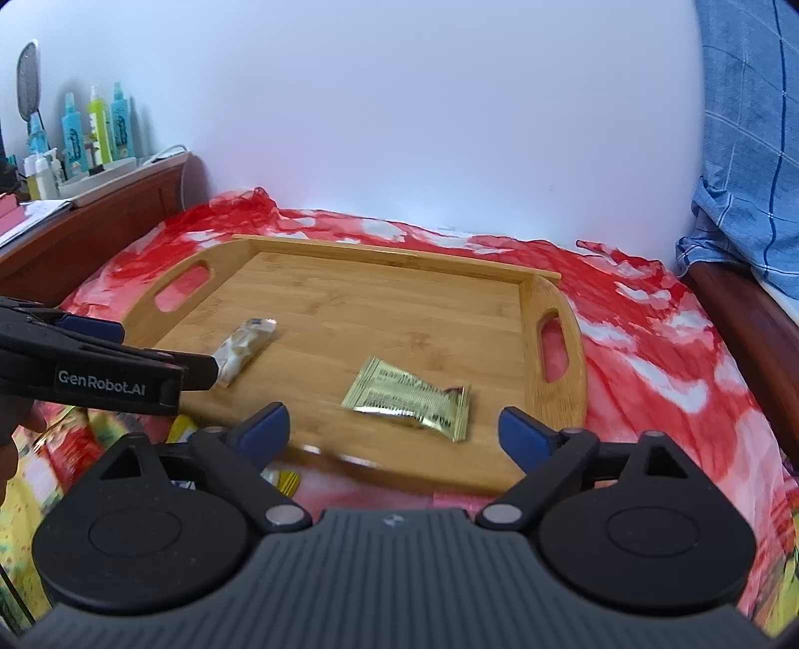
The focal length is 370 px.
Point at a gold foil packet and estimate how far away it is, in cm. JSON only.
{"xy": [387, 391], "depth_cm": 22.8}
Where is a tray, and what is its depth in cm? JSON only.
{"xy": [453, 321], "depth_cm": 31.3}
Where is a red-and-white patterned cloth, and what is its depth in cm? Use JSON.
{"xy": [661, 368], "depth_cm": 28.0}
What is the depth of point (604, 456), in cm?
7.8
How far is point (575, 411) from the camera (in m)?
0.195
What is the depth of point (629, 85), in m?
0.401
